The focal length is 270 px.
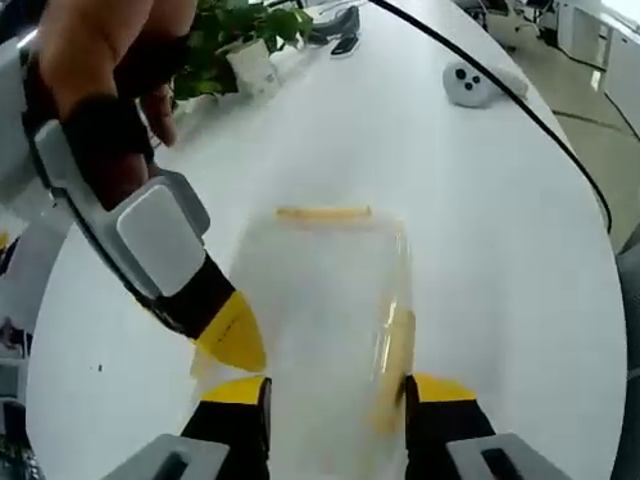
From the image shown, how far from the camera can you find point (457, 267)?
193mm

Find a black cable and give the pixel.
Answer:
[521, 103]

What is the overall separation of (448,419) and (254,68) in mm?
546

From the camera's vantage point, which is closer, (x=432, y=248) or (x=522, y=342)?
(x=522, y=342)

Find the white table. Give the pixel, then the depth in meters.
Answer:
(495, 249), 0.189 meters

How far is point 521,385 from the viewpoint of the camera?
12.9 centimetres

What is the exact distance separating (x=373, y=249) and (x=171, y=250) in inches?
7.07

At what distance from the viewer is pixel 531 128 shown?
240 millimetres

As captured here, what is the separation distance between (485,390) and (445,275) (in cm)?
9.5

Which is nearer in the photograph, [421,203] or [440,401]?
[440,401]

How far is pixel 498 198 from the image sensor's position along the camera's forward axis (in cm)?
21.1

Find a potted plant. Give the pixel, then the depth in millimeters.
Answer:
[232,37], 377 millimeters

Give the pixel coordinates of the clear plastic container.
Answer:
(322, 313)

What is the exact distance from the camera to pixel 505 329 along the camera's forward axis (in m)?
0.155

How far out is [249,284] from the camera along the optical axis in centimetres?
24.9

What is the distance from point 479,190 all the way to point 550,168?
102mm

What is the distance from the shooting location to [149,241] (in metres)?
0.064

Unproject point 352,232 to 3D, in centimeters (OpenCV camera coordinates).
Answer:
(2.8, -0.6, 24.2)

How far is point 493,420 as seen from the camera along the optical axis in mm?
125

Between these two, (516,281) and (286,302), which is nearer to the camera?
(516,281)

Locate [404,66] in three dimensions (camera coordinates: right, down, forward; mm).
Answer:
(140, -310, 392)
